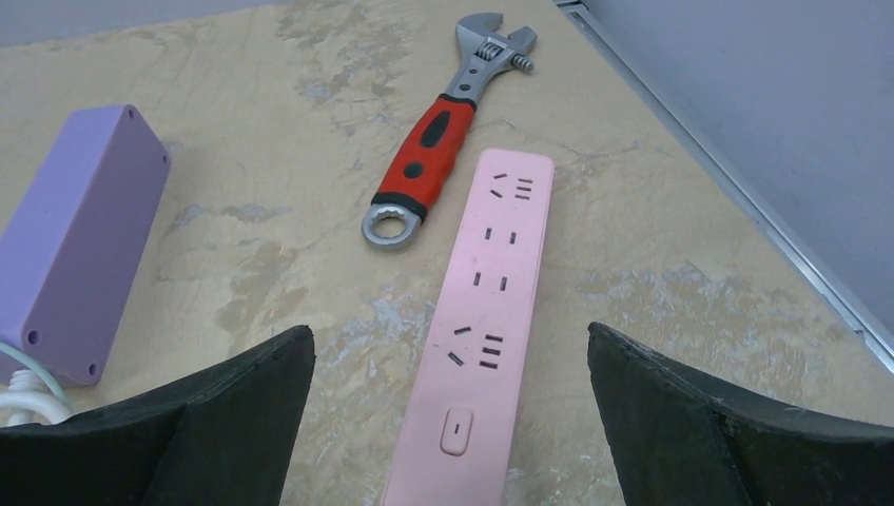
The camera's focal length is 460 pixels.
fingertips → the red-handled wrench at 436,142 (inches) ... 6.9
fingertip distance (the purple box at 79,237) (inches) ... 7.6
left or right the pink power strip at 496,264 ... right
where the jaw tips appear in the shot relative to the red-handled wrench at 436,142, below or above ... below
